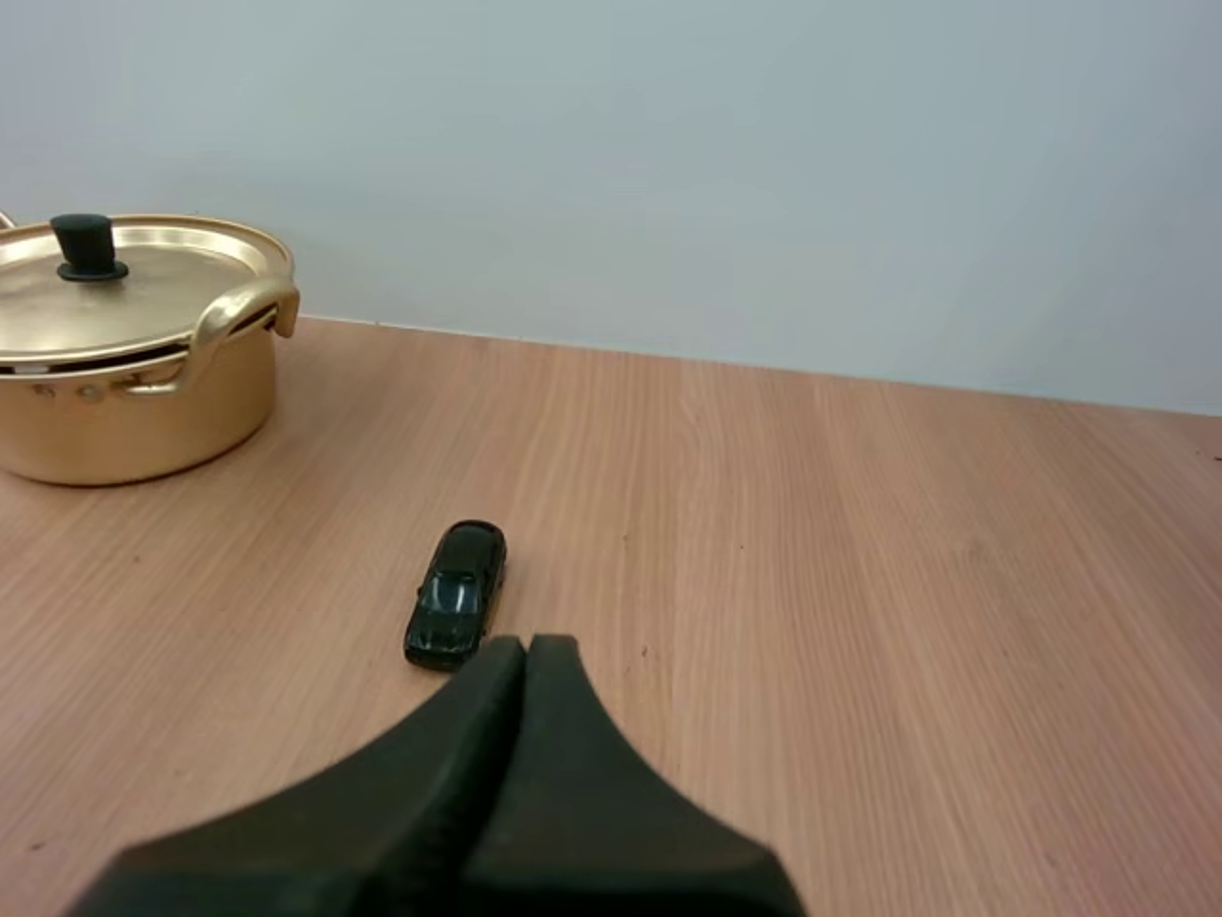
Prompt: Does the car have a width larger than 7 cm? (yes/no)
Response: no

Prompt: how far is the car at (457, 595) from the pot at (125, 365) in real life
Roughly is fine. Use a full sentence.
Response: Measured in 3D, the distance from the pot to the car is 16 cm.

